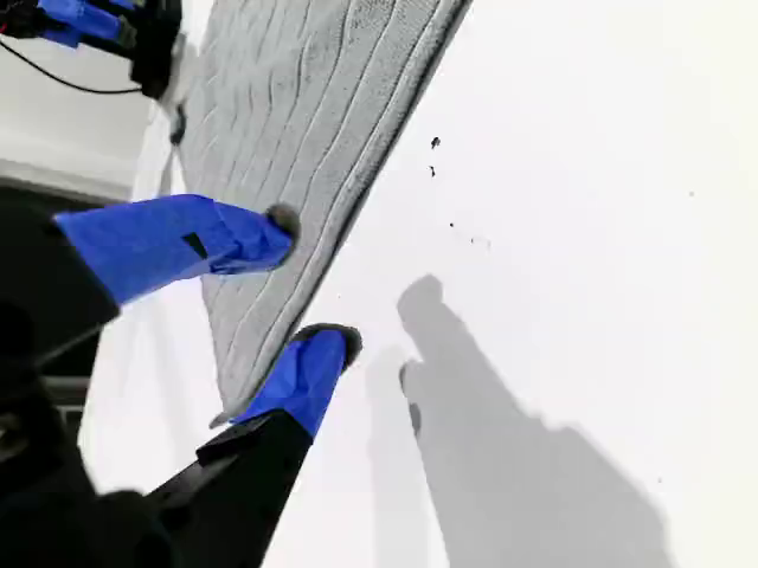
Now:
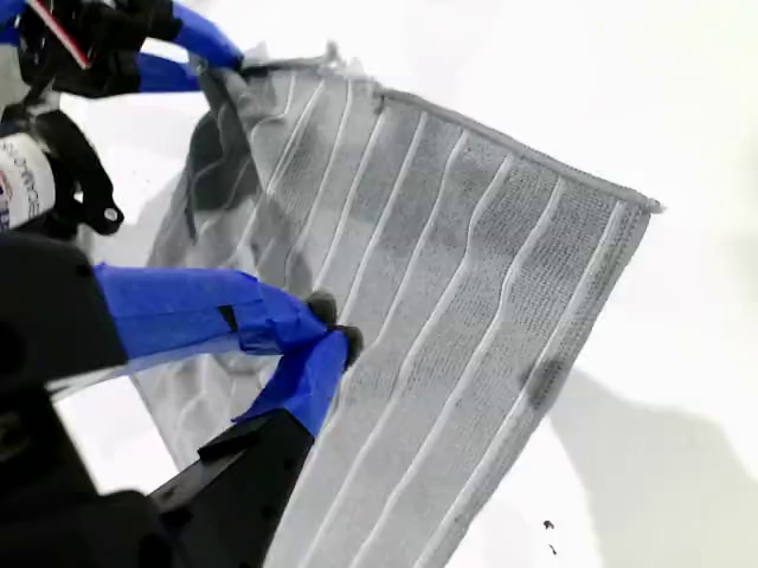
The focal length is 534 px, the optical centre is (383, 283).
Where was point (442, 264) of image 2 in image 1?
out of view
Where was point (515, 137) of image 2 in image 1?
out of view
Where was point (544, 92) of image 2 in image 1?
out of view
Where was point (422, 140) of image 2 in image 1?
out of view
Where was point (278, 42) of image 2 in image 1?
out of view
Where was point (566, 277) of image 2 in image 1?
out of view
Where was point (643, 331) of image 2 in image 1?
out of view
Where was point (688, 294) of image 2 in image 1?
out of view
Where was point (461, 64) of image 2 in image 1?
out of view
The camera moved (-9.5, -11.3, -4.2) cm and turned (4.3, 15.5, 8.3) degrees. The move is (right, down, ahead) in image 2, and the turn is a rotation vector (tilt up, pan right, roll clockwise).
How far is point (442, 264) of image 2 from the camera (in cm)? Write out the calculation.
In image 1: out of view, so can't triangulate
Estimated depth ~ 23.1 cm
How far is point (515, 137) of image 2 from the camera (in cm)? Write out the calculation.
In image 1: out of view, so can't triangulate
Estimated depth ~ 20.8 cm
